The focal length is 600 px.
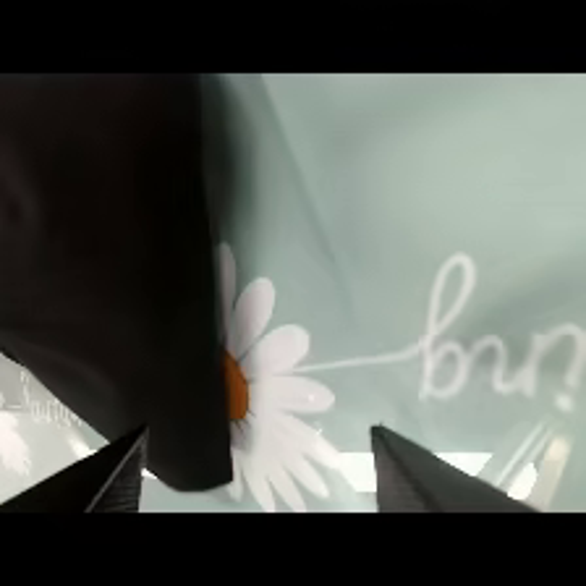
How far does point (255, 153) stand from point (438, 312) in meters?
0.07

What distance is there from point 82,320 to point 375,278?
0.400 ft

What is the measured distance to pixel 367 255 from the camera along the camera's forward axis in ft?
0.56

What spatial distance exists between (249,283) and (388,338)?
0.06 m

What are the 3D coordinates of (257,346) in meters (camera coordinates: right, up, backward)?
(0.001, -0.008, -0.223)

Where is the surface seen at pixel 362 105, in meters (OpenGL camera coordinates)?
(0.028, 0.056, -0.154)

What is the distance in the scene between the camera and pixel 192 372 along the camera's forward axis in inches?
9.26

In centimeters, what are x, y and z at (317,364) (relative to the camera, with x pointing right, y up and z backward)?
(2.2, -1.3, -20.5)

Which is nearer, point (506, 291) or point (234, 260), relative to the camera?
point (506, 291)

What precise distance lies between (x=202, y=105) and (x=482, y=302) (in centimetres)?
10.5

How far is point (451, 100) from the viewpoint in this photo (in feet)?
0.45

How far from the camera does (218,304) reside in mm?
230

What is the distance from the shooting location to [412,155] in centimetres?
15.0

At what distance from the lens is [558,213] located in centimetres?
13.2

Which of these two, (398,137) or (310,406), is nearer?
(398,137)

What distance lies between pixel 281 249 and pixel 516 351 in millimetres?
78

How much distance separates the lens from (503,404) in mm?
161

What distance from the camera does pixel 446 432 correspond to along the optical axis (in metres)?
0.18

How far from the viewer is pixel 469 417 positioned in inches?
6.70

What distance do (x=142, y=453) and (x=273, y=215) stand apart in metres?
0.09
